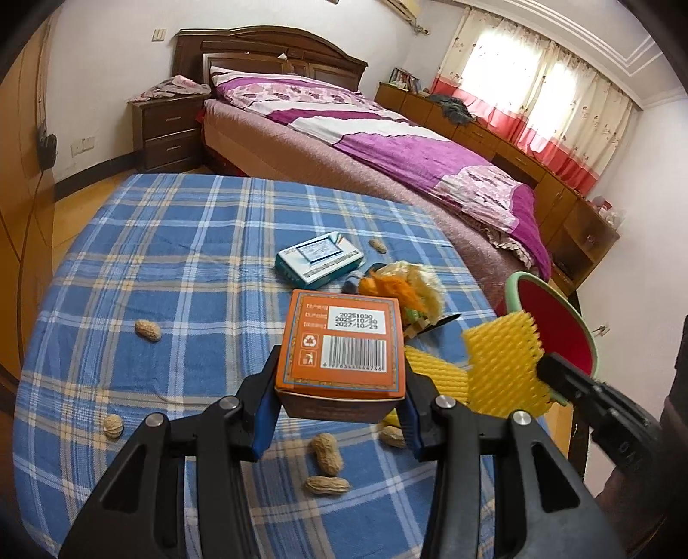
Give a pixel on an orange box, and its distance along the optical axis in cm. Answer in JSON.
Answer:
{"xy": [342, 346], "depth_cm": 9.0}

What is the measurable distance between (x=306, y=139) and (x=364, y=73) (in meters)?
2.423

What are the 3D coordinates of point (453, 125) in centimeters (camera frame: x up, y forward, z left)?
(184.7, 247.2, -130.8)

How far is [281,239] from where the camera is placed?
0.311 meters

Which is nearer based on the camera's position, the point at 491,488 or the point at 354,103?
the point at 491,488

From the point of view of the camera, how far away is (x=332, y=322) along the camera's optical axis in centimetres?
9.5

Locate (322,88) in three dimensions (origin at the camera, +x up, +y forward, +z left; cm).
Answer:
(161.7, 173.9, 15.4)

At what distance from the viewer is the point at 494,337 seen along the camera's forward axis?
157 mm

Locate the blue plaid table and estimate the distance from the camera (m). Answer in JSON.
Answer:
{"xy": [172, 267], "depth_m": 0.233}

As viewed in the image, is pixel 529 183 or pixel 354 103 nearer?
pixel 354 103

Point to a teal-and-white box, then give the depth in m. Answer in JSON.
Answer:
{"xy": [320, 258], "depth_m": 0.279}

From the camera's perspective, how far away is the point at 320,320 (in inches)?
3.76

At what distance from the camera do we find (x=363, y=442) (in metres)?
0.177

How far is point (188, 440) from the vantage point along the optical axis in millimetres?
60

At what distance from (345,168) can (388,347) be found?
35.17 inches

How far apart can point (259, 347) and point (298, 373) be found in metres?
0.139

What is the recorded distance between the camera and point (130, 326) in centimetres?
17.6

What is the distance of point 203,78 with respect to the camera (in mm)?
1149

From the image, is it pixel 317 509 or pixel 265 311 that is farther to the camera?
pixel 265 311

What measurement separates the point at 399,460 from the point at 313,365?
153 mm
